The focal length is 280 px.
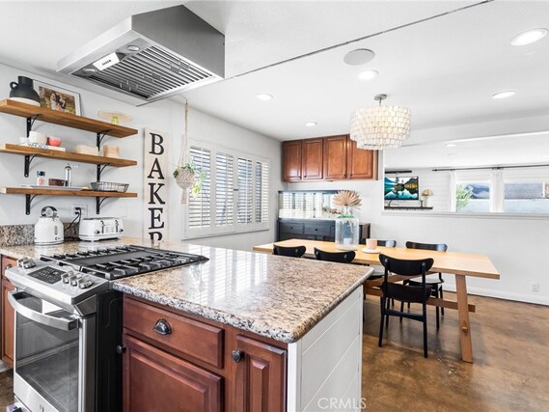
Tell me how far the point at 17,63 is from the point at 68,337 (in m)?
2.12

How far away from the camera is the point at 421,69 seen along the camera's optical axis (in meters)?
2.26

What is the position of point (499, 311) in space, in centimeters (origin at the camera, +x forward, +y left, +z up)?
(332, -271, -127)

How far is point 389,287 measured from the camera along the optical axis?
254 centimetres

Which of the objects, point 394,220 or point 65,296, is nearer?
point 65,296

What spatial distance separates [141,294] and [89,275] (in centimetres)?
33

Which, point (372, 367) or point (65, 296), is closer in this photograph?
point (65, 296)

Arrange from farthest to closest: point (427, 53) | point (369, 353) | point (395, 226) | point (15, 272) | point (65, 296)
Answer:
point (395, 226) → point (369, 353) → point (427, 53) → point (15, 272) → point (65, 296)

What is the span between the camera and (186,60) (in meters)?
1.37

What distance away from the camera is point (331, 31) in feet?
5.67

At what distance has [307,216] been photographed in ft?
15.5

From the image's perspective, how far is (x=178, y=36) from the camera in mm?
1344

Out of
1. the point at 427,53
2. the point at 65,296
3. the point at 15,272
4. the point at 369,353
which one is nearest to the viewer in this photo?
the point at 65,296

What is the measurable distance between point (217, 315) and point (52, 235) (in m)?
1.95

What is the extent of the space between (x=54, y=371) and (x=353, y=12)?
2365 mm

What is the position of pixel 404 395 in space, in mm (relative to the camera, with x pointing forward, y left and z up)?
(1847, -870, -1260)

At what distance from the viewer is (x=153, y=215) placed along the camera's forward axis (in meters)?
3.01

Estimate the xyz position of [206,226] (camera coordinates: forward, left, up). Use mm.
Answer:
(3611, 867, -260)

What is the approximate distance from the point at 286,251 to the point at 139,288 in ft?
5.88

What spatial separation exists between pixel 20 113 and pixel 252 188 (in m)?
2.81

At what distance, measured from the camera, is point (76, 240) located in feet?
7.75

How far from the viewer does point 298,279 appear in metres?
1.27

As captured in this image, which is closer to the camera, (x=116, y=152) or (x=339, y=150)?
(x=116, y=152)
